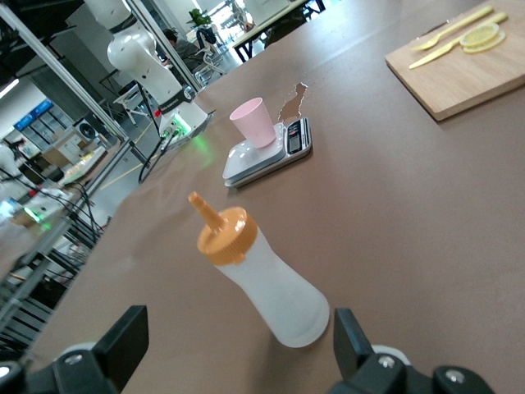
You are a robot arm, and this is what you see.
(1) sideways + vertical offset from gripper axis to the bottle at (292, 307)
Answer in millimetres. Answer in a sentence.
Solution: In the tool frame, pointing the fingers straight at the bottle at (292, 307) calls for a shift of 37 millimetres to the right and 54 millimetres down.
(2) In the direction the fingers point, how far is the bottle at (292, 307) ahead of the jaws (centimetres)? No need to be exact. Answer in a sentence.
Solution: The approach depth from the fingertips to the bottle at (292, 307) is about 12 centimetres.
